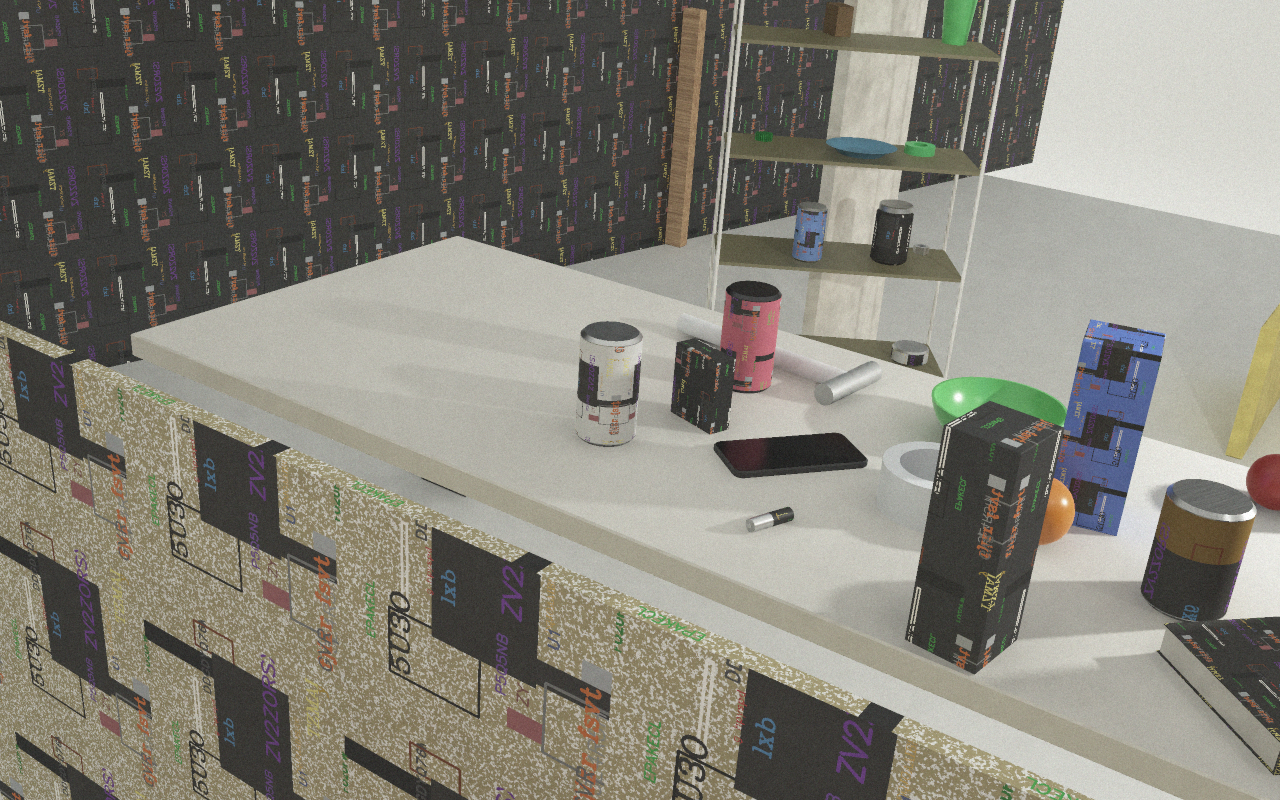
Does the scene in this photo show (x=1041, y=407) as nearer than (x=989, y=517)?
No

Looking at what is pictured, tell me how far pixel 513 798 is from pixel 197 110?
2572 mm

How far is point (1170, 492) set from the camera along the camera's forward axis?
3.715ft

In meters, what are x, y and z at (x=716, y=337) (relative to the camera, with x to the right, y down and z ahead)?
(0.099, -0.080, 1.660)

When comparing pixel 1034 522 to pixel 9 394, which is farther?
pixel 9 394

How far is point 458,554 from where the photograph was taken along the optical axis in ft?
3.238

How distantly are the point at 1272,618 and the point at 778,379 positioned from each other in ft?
2.114

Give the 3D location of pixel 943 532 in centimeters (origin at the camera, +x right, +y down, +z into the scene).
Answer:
(24.3, 10.6, 103.1)

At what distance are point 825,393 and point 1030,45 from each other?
4774 millimetres

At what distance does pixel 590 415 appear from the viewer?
53.84 inches

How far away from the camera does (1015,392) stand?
149.6cm

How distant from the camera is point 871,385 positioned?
62.58 inches

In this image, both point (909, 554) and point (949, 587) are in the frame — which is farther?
point (909, 554)

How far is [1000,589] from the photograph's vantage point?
102.6 cm

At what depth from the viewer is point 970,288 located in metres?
4.310

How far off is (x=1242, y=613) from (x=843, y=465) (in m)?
0.405

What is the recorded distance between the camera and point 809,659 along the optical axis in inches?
90.64
